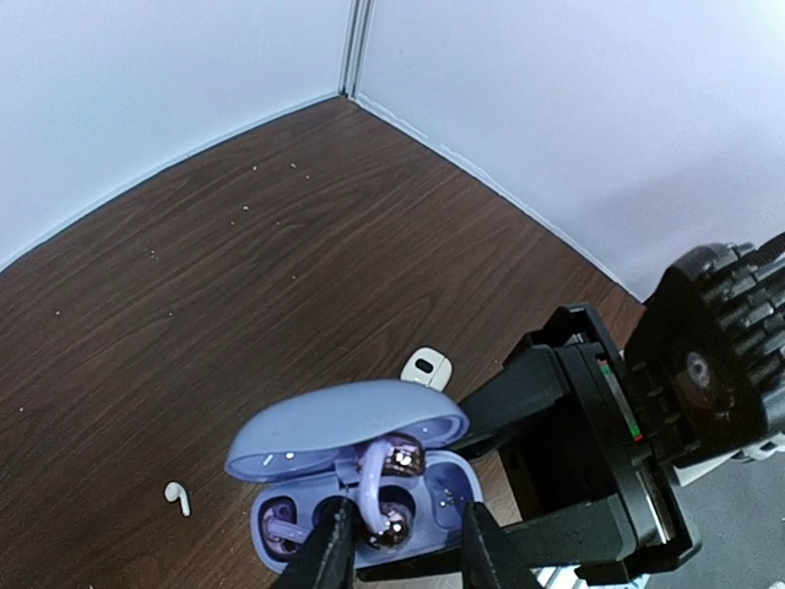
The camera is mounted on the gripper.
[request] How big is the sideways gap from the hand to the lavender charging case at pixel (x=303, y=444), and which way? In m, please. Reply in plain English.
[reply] The side-to-side move that centers the gripper on the lavender charging case at pixel (x=303, y=444) is 0.025 m to the left.
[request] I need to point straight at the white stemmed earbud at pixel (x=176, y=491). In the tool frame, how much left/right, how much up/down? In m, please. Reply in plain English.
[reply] The in-plane displacement from the gripper axis to the white stemmed earbud at pixel (x=176, y=491) amounts to 0.206 m to the left and 0.190 m down.
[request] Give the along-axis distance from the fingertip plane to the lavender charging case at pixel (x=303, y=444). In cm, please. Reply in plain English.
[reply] The fingertips would come level with the lavender charging case at pixel (x=303, y=444) after a forward move of 0.7 cm.
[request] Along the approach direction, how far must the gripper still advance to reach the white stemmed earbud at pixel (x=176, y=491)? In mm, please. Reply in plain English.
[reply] The remaining forward travel before the fingers are even with the white stemmed earbud at pixel (x=176, y=491) is 147 mm.
